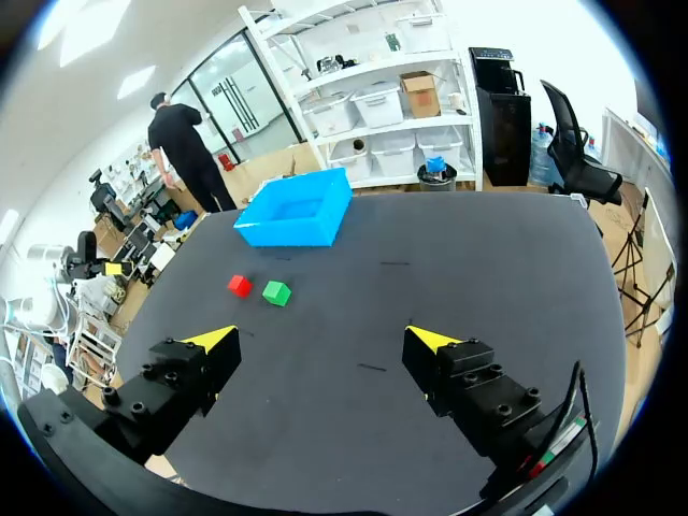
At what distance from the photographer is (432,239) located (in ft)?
1.125

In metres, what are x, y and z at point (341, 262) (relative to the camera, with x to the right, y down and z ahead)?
(0.016, 0.020, 0.384)

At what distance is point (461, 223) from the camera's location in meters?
0.339

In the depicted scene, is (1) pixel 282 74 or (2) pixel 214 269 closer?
(2) pixel 214 269

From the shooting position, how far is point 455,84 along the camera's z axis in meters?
1.126

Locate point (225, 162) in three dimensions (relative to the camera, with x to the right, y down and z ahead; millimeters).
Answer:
(-1932, -1609, 3597)

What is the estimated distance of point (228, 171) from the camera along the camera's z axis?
381.7 cm

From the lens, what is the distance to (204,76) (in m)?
2.761

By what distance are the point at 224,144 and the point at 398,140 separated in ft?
12.381

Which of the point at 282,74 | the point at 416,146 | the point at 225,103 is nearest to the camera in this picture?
the point at 282,74

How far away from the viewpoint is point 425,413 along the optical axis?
185mm

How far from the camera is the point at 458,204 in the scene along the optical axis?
36.8 centimetres

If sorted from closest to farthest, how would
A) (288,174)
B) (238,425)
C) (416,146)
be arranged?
(238,425) → (416,146) → (288,174)

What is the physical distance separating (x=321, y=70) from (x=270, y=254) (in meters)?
1.331

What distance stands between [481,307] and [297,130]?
3731 millimetres

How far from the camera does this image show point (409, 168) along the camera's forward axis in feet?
4.641

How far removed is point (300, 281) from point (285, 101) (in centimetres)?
354.0

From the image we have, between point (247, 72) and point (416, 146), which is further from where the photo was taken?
point (247, 72)

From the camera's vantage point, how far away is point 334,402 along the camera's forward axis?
9.11 inches

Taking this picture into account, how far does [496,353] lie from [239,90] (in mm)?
4303

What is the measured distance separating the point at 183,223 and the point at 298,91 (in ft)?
8.662

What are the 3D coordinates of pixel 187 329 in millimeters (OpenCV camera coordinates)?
(-320, 174, 411)

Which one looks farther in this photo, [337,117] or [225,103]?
[225,103]
